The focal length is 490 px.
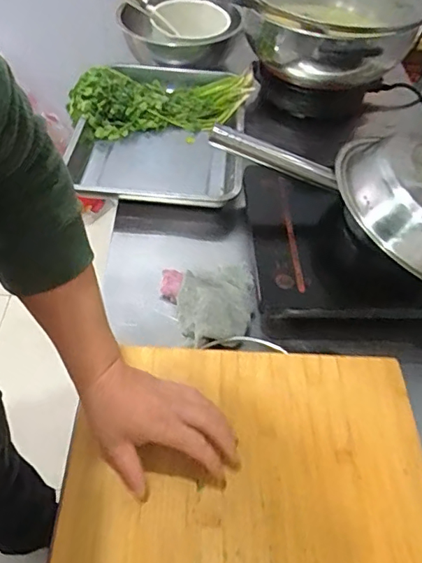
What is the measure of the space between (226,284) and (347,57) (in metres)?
0.429

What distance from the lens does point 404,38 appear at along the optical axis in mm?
817

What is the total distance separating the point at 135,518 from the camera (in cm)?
47.7

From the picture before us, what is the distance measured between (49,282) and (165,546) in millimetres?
267

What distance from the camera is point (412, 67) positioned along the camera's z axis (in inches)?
50.74

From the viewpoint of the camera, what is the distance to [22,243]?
16.05 inches

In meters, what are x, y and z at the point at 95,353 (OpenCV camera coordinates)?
(-0.110, 0.068, 0.468)

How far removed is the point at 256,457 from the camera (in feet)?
1.711

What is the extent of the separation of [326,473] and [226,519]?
0.376ft

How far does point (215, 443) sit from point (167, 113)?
0.637m

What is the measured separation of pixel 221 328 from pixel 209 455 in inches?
6.49

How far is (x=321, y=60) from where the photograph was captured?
809 mm

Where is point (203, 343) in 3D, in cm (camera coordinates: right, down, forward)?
(-0.9, 7.5, 60.7)

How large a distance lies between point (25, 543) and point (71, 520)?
70.8cm

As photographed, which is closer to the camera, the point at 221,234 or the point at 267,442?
the point at 267,442

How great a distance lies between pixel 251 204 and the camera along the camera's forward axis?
29.86 inches

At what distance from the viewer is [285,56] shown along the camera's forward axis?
84.0 centimetres

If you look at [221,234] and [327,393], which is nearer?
[327,393]

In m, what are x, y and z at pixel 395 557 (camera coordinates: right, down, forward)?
(0.170, 0.254, 0.471)

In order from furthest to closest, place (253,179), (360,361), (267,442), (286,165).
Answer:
(253,179) → (286,165) → (360,361) → (267,442)

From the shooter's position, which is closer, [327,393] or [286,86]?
[327,393]

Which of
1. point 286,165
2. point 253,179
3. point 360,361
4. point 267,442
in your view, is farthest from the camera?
point 253,179

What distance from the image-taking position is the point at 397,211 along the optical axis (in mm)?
626
